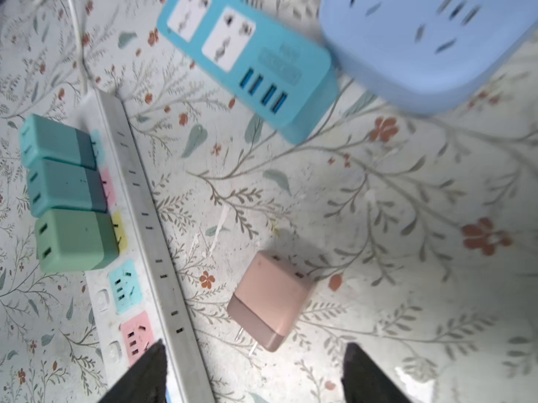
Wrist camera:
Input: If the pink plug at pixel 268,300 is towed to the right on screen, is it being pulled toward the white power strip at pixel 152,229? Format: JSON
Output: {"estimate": "no"}
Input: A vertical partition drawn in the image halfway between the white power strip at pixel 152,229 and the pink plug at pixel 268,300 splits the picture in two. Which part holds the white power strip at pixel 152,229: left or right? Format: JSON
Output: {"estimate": "left"}
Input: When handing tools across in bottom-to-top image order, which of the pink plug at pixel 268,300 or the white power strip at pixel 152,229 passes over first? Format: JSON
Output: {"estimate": "the pink plug"}
